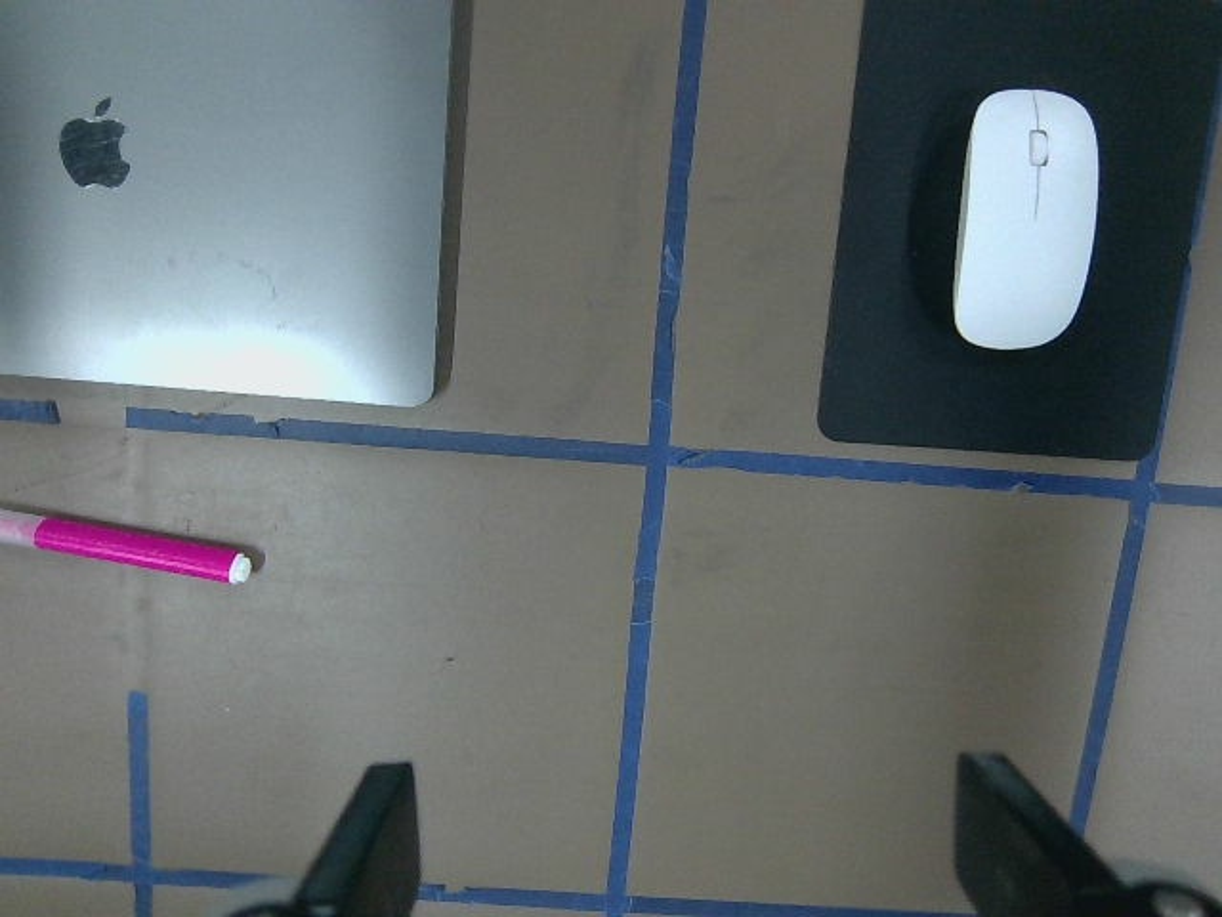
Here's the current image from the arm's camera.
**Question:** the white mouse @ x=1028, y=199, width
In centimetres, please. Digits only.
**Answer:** 5.9

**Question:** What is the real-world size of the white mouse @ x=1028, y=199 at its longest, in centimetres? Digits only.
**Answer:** 11.2

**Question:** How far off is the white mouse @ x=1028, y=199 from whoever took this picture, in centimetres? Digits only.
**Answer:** 38.1

